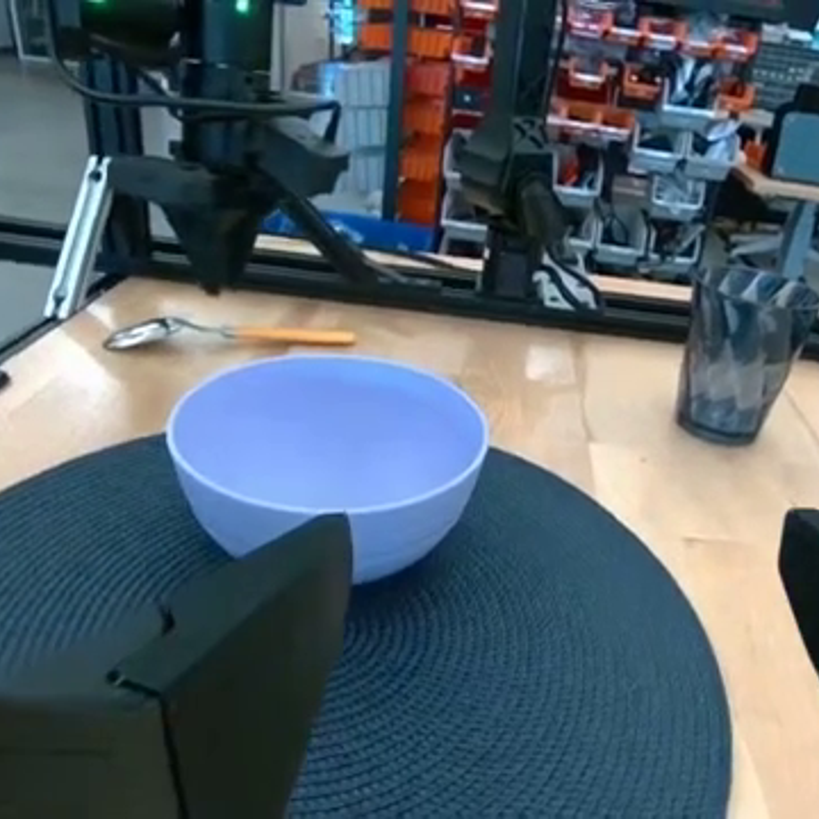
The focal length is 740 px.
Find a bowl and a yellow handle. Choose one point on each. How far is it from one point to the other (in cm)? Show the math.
Bowl: pixel (310, 435), depth ≈ 41.1 cm
Yellow handle: pixel (249, 333), depth ≈ 60.2 cm
Gap in the image plane ≈ 12.5 cm
Depth gap = 60.2 − 41.1 = 19.1 cm
Straight-line distance = √(gap in the image plane² + depth gap²) = √(12.5² + 19.1²) = 22.8 cm
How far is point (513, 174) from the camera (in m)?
0.63
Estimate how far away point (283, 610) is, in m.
0.08
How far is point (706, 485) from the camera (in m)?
0.49
